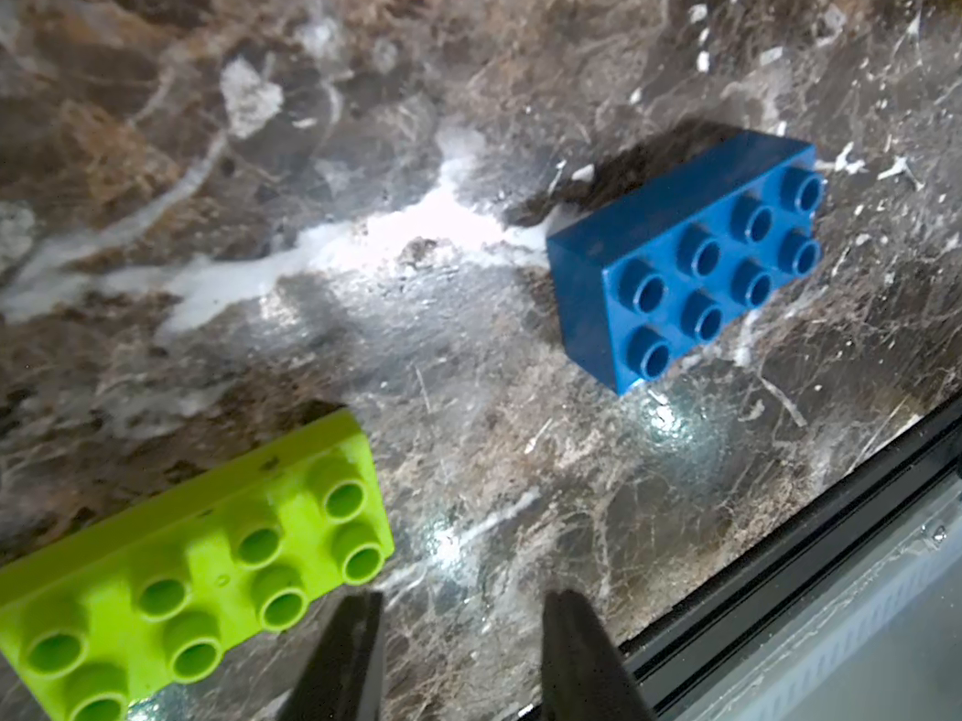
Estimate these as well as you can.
Left/right direction to push the lime-green studded brick seen at (190, 581) to the blue studded brick seen at (685, 267): right.
The way the lime-green studded brick seen at (190, 581) must go, vertically in the frame, to land at the blue studded brick seen at (685, 267) is up.
